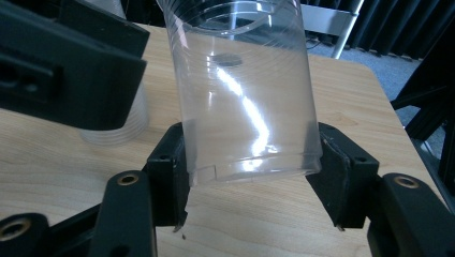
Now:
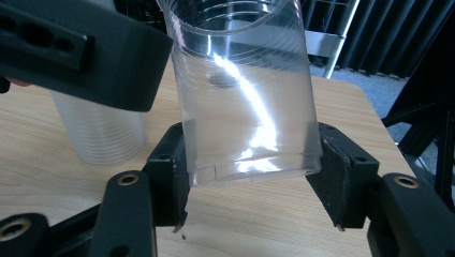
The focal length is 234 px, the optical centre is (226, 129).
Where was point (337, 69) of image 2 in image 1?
[347, 48]
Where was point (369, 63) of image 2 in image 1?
[381, 43]
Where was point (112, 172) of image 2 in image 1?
[114, 153]
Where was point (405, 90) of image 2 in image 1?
[416, 73]
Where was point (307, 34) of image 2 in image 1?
[317, 12]
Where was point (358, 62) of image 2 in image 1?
[370, 42]
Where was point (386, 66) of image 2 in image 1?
[399, 47]
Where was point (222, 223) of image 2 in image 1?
[225, 205]
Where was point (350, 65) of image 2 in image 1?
[360, 45]
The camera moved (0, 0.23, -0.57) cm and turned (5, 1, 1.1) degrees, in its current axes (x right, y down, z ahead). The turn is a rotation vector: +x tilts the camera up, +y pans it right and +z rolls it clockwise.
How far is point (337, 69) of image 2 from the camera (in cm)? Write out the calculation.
In image 1: (347, 48)
Lens distortion: small
Corrected for the turn = (347, 48) rotated by (-5, -1, -1.1) degrees = (337, 69)
Shift in x = 337 - 337 = 0 px, too small to triangulate
Depth ≈ 203.0 cm
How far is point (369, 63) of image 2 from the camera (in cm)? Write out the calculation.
In image 1: (381, 43)
Lens distortion: small
Corrected for the turn = (381, 43) rotated by (-5, -1, -1.1) degrees = (370, 64)
Shift in x = 370 - 369 = 1 px, too small to triangulate
Depth ≈ 195.9 cm
